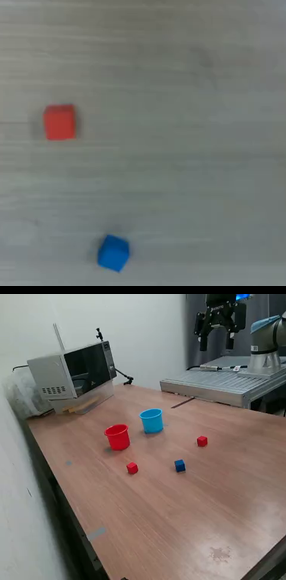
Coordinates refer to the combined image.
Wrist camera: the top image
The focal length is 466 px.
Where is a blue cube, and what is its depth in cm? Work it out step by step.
Location: (113, 252)
Edge pixels: (108, 269), (119, 237)
Span in the image = √((119 - 108)² + (269 - 237)²) = 34 px
Physical span ≈ 3.6 cm
Depth = focal length · physical span / span in the image = 466 · 3.6 / 34 = 49.3 cm
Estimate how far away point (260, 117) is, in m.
0.44
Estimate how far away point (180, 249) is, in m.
0.51
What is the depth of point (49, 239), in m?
0.49
